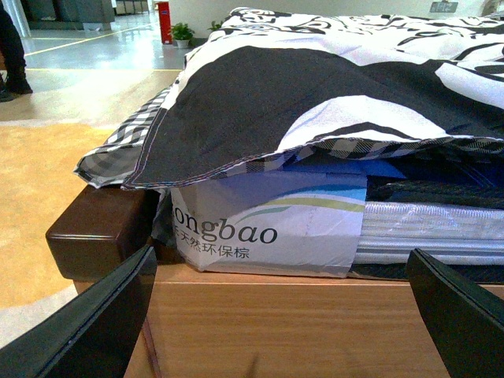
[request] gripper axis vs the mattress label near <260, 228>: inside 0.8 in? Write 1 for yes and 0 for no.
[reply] 0
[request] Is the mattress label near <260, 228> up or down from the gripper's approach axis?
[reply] It's down in the gripper's frame.
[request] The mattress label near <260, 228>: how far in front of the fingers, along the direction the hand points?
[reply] About 77 mm along the axis.
